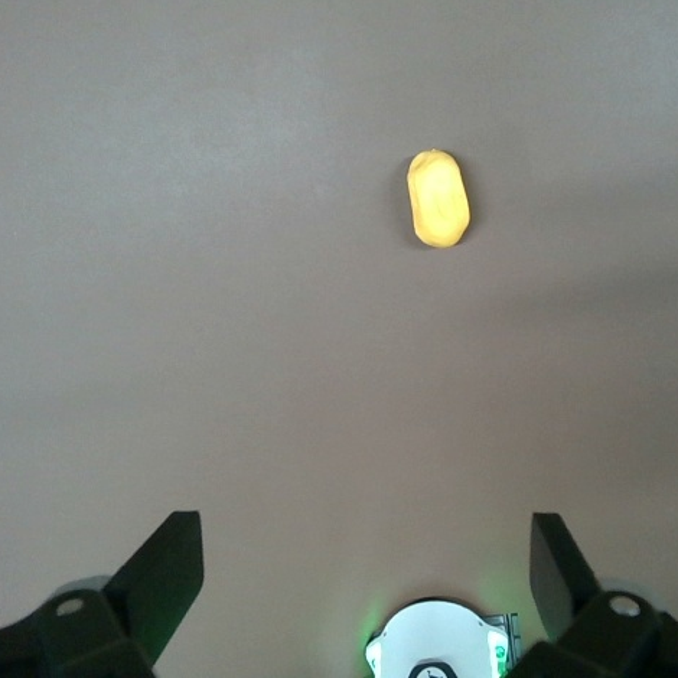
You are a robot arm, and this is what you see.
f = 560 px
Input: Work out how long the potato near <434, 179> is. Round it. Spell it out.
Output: nine centimetres
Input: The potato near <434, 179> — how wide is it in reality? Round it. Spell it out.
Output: five centimetres
